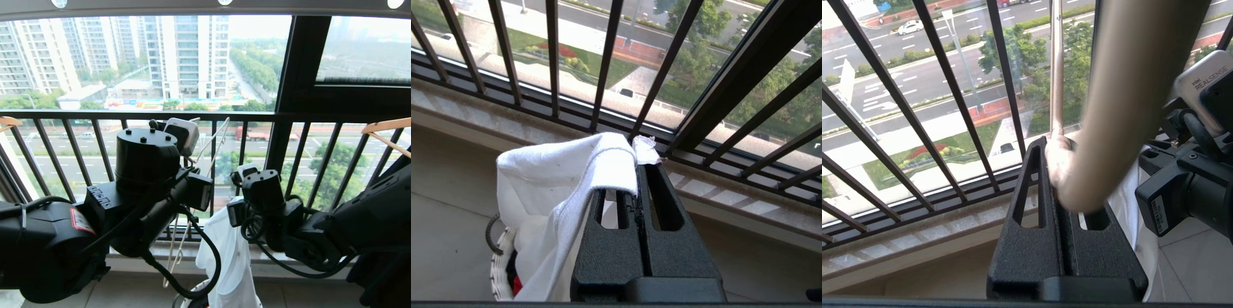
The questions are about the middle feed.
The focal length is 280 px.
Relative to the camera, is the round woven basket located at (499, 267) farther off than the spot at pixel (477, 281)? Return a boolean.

false

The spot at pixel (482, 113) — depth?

970mm

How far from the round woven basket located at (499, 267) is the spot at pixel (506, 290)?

65mm

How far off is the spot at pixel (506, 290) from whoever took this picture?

730mm

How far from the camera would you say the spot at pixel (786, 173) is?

939mm

